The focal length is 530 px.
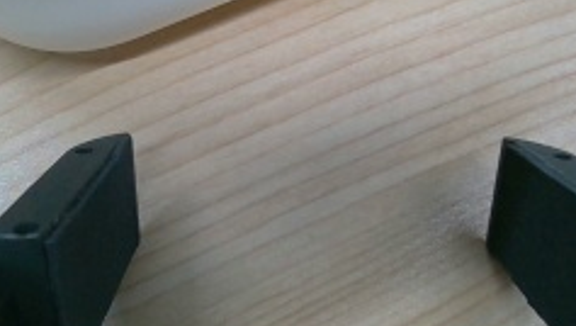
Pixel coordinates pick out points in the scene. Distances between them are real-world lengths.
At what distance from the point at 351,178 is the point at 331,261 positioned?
0.019 meters

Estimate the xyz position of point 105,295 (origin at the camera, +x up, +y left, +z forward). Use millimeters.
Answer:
(-19, 27, 77)

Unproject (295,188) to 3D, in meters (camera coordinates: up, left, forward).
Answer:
(-0.005, -0.001, 0.113)

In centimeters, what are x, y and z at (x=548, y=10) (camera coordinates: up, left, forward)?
(4.0, -6.7, 13.8)

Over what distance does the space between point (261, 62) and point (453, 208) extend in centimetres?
5.5

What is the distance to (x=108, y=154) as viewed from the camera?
8.2 cm

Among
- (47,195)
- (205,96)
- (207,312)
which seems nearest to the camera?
(47,195)

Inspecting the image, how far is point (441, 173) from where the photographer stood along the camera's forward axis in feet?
0.382

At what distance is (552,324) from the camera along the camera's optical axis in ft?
0.267

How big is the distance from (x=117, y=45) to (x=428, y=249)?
3.40 inches

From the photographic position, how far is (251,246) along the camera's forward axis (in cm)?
10.7

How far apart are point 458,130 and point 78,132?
0.281 ft

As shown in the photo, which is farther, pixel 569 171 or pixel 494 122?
pixel 494 122

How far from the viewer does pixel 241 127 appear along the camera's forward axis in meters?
0.119

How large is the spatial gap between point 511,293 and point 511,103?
0.146 ft

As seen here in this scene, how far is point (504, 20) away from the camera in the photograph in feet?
0.446

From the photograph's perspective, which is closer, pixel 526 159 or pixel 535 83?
pixel 526 159

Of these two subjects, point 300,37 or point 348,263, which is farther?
point 300,37

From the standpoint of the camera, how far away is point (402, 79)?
0.127 metres

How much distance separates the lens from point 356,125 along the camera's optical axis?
121mm

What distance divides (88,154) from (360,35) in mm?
77

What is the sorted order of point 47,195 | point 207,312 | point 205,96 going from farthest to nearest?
point 205,96 > point 207,312 > point 47,195

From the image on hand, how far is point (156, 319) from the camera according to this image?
100mm
